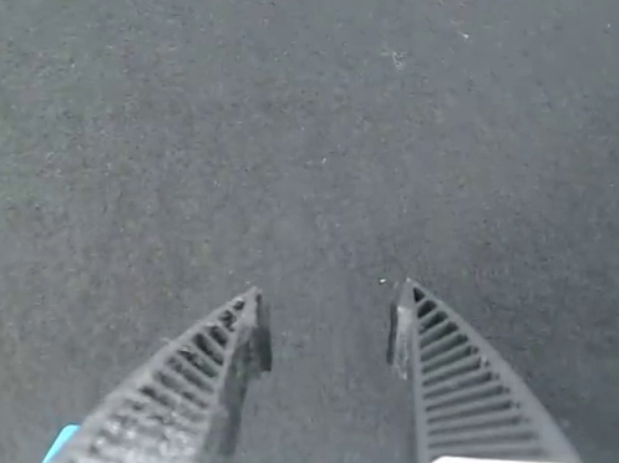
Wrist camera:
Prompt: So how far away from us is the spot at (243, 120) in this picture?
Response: 20.2 cm

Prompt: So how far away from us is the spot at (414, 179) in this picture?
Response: 18.9 cm

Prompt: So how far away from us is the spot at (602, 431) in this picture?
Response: 16.1 cm

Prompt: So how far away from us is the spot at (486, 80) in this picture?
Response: 19.7 cm

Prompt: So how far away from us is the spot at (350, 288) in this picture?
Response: 18.0 cm

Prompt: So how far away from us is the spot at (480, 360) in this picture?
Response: 10.5 cm

